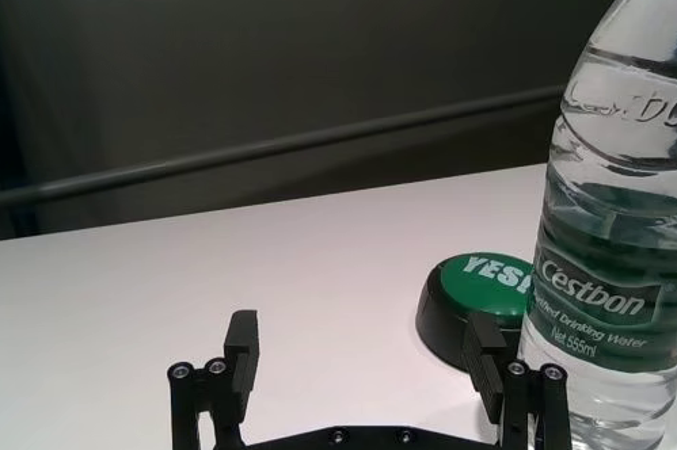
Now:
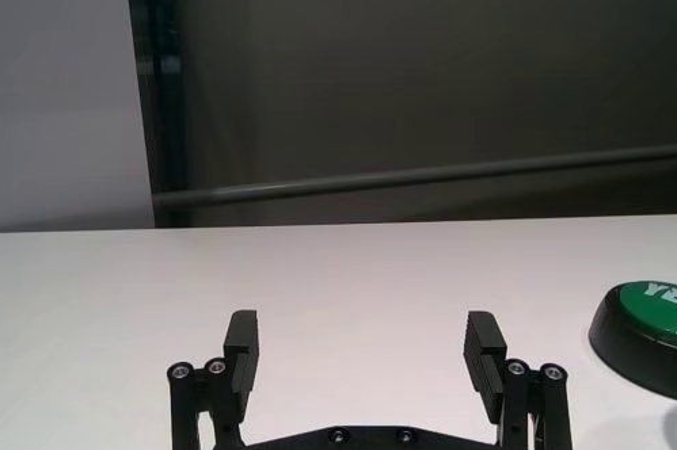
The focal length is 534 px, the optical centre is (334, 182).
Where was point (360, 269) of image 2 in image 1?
[184, 267]
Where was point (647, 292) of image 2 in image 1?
[467, 268]
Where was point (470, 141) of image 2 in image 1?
[334, 104]
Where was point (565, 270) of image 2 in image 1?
[404, 243]
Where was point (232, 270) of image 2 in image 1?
[33, 287]
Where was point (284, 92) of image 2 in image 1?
[124, 66]
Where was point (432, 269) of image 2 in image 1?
[265, 258]
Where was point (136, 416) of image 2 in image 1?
out of view
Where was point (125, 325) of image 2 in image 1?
out of view
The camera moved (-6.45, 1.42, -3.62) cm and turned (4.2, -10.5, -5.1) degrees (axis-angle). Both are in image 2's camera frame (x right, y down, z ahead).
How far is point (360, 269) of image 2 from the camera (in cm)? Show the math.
Match in image 1: (184, 267)
Lens distortion: small
Without the rotation = (184, 267) rotated by (-4.2, 10.5, 5.1) degrees = (276, 295)
Shift in x = 276 - 360 = -84 px
Pixels from centre = 276 - 334 = -58 px
Depth = (focal length * move right - pixels from centre * move ahead) / shift = (534 * (-6.45) - (-58) * (-3.62)) / (-84) = (-3444.3 - 209.96) / (-84) = -3654.26 / (-84) = 43.5 cm
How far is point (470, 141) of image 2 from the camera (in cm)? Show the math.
Match in image 1: (334, 104)
Lens distortion: small
Without the rotation = (334, 104) rotated by (-4.2, 10.5, 5.1) degrees = (438, 147)
Shift in x = 438 - 470 = -32 px
Pixels from centre = 438 - 334 = 104 px
Depth = (focal length * move right - pixels from centre * move ahead) / shift = (534 * (-6.45) - 104 * (-3.62)) / (-32) = (-3444.3 - (-376.48)) / (-32) = -3067.82 / (-32) = 95.9 cm
